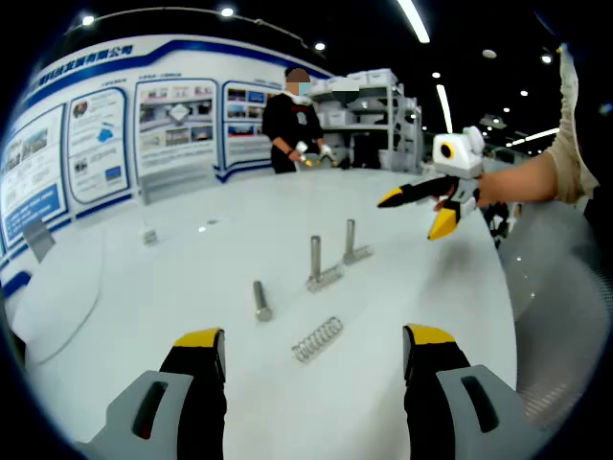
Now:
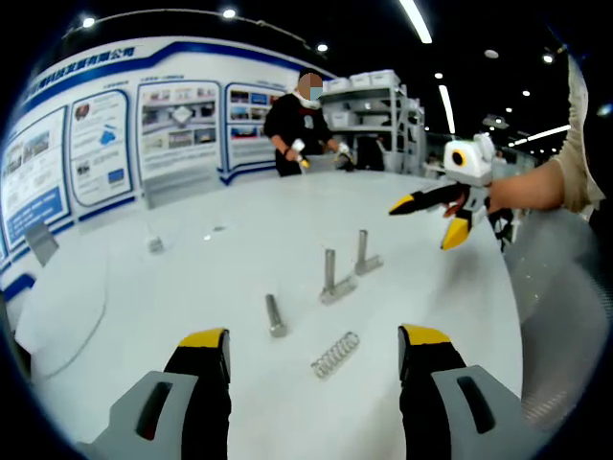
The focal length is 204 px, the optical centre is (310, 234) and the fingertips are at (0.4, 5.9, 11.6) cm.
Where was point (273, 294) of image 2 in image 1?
[260, 280]
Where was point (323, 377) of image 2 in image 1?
[303, 361]
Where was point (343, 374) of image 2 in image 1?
[326, 359]
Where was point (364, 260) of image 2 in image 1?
[352, 249]
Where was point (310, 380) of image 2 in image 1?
[294, 365]
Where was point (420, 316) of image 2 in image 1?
[411, 307]
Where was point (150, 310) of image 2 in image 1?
[143, 299]
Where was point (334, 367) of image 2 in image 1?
[316, 351]
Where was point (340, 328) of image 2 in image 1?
[325, 313]
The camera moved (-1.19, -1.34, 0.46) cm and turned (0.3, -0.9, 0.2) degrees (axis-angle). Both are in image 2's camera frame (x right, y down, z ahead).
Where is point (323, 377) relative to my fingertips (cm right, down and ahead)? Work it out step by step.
Match in image 1: (303, 361)
Lens distortion: too large to triangulate
Depth ≈ 14.1 cm
Right of the camera ≈ 1.1 cm
Down from the camera ≈ 12.0 cm
From the fingertips = (right, down, depth) - fingertips = (1.1, 12.0, 14.1) - (0.4, 5.9, 11.6) = (0.7, 6.1, 2.5) cm
Between the fingers? no
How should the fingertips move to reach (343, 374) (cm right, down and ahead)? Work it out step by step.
Match in image 1: (326, 359)
Lens distortion: too large to triangulate
Depth ≈ 14.2 cm
Right of the camera ≈ 2.8 cm
Down from the camera ≈ 11.8 cm
From the fingertips = (right, down, depth) - fingertips = (2.8, 11.8, 14.2) - (0.4, 5.9, 11.6) = (2.4, 5.9, 2.6) cm
Between the fingers? no
